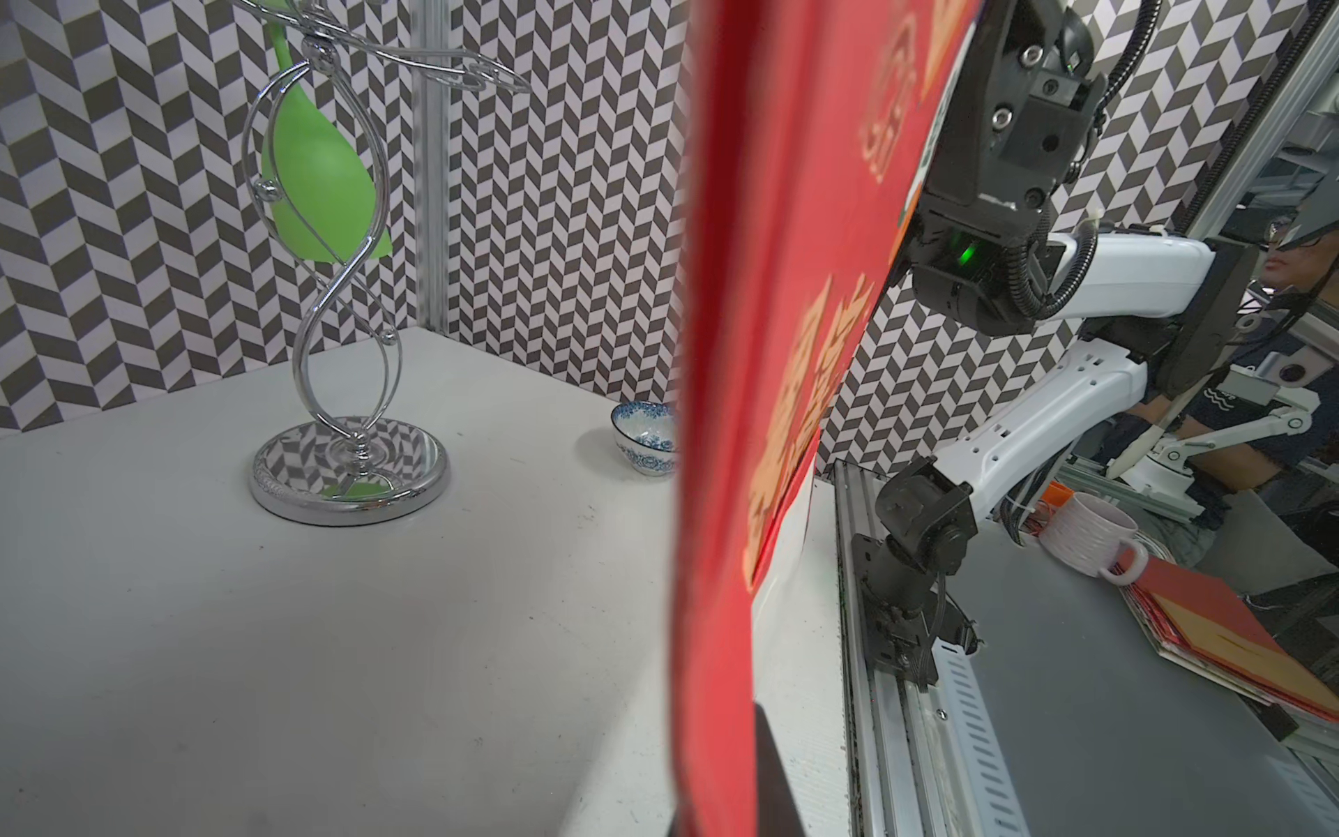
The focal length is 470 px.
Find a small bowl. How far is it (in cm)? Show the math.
Location: (644, 423)
Endpoints: (642, 401), (647, 475)
Apparent size = √((647 - 642)² + (475 - 401)²) = 74 px
Actual size ≈ 10.1 cm
Depth = focal length × actual size / apparent size = 470 × 10.1 / 74 = 64.1 cm
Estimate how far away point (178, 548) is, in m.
0.337
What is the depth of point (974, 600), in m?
0.564
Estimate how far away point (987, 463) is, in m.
0.432
